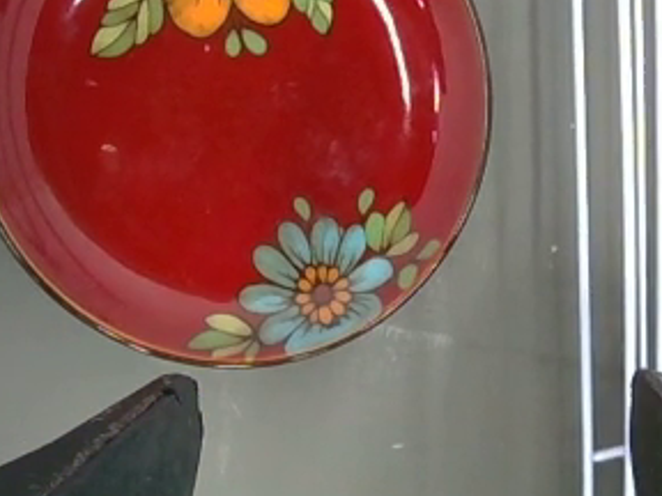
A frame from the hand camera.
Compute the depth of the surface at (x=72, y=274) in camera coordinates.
10.5 in.
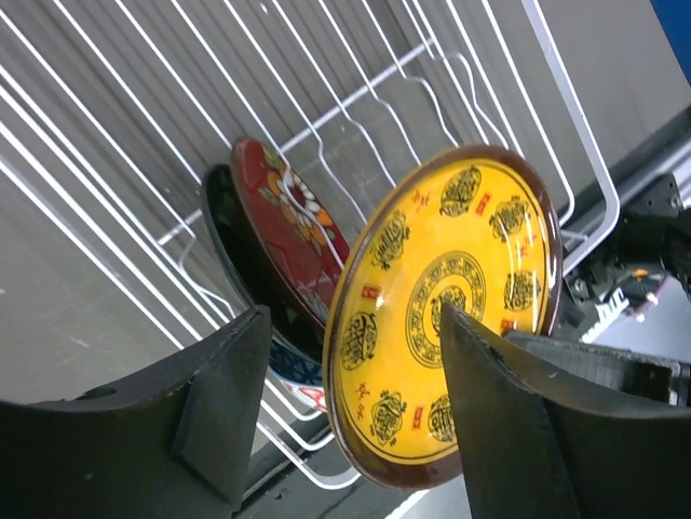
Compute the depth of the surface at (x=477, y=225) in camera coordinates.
7.7 in.
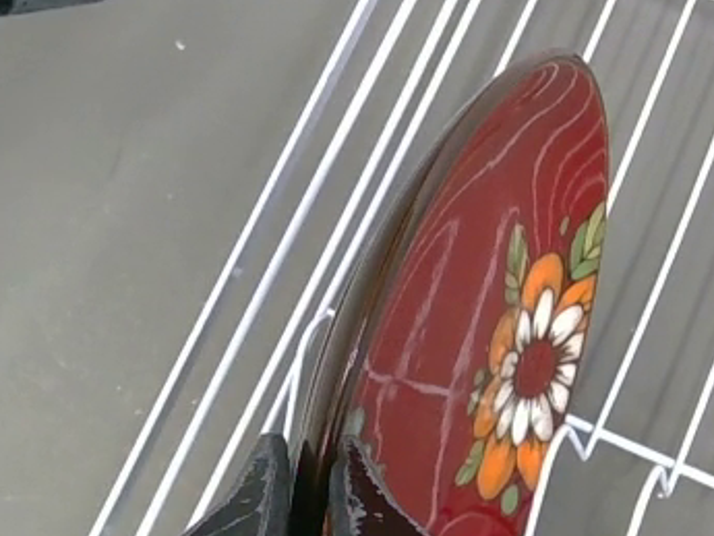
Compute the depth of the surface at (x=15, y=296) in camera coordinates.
13.2 in.
